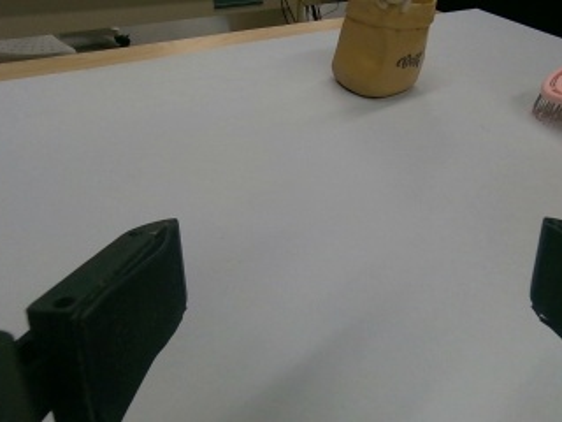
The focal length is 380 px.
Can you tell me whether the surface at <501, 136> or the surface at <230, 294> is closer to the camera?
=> The surface at <230, 294>.
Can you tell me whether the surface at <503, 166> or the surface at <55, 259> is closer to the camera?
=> The surface at <55, 259>.
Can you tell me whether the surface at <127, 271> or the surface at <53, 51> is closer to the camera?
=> The surface at <127, 271>.
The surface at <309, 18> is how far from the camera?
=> 1737 mm.
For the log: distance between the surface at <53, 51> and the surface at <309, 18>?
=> 1089 mm.
